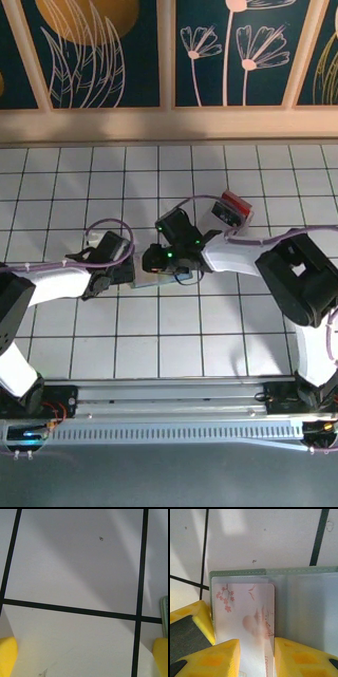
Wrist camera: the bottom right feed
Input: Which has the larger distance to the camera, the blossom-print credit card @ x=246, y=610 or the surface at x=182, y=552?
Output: The farther one is the surface at x=182, y=552.
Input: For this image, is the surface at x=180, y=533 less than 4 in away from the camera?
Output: no
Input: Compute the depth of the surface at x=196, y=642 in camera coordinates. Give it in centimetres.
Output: It's about 9.9 cm away.
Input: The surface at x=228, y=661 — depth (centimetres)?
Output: 6.3 cm, roughly.
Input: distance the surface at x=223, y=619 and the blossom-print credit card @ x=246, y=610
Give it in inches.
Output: The distance is about 1.1 in.
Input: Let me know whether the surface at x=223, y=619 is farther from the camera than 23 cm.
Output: no
